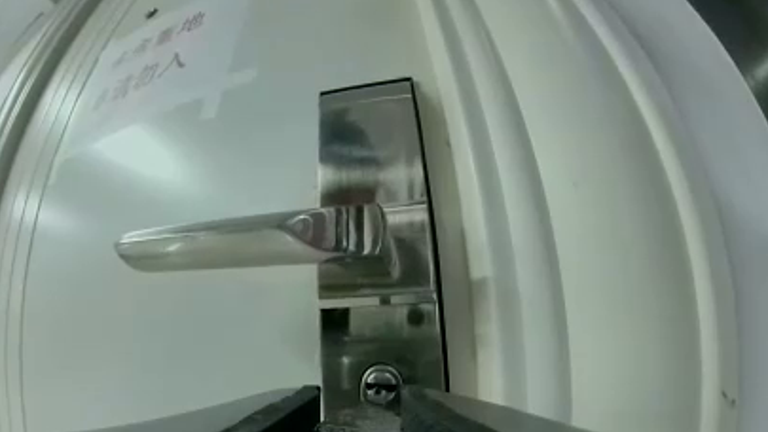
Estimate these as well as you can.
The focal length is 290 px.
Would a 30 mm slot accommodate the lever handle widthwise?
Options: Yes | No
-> Yes
